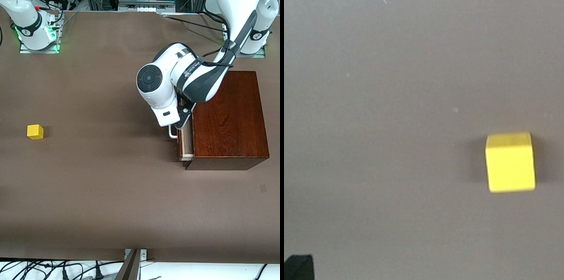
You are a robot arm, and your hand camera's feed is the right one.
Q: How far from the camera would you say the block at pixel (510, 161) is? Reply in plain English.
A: Roughly 480 mm from the viewpoint.
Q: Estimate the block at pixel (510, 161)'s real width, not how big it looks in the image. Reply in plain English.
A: Around 52 mm, I'd say.
